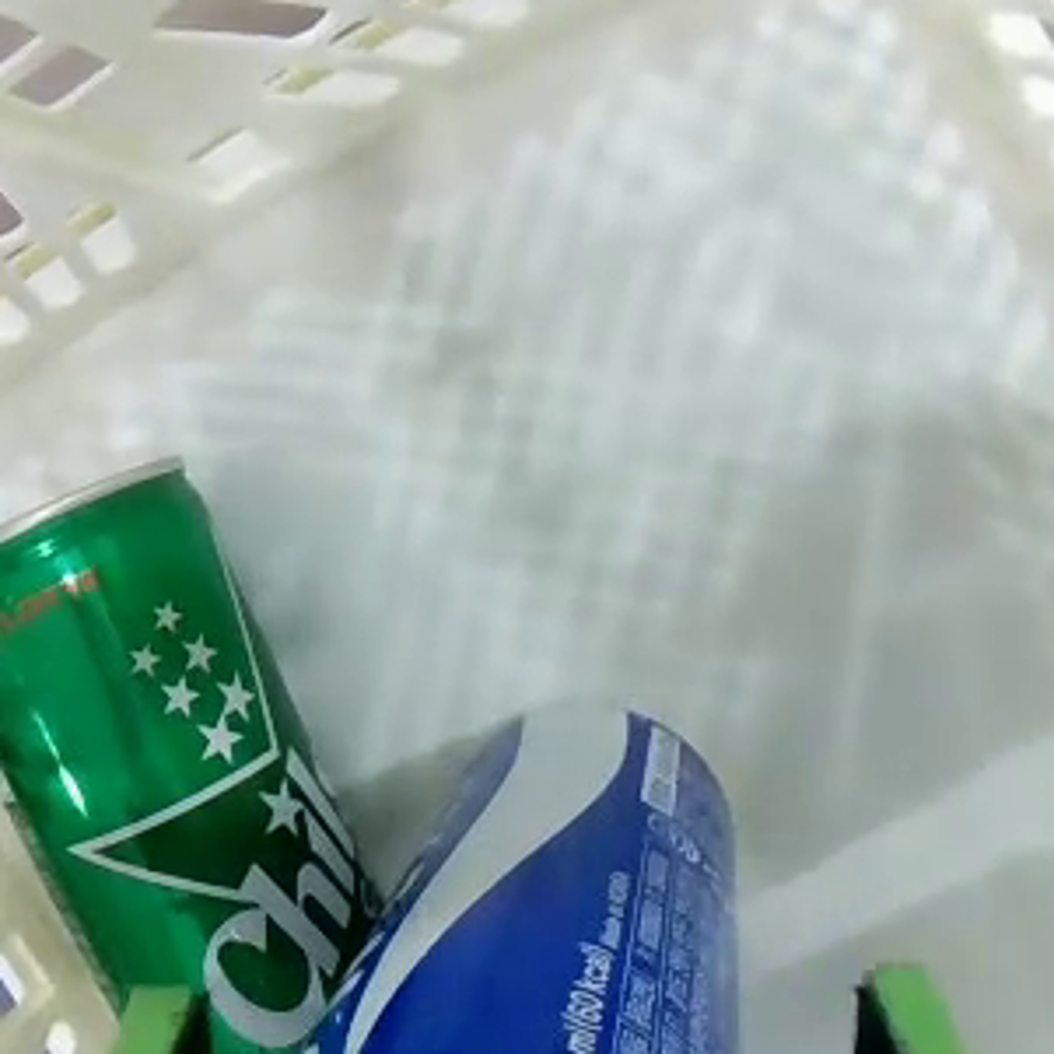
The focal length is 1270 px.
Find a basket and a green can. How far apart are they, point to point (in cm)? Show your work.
Basket: at (978, 313), depth ≈ 20.0 cm
Green can: at (113, 681), depth ≈ 18.3 cm
Difference across the image ≈ 15.1 cm
Depth difference = 20.0 - 18.3 = 1.7 cm
Distance = √(difference across the image² + depth difference²) = √(15.1² + 1.7²) = 15.2 cm
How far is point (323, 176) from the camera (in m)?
0.205
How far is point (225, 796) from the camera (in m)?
0.190
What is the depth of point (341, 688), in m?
0.230
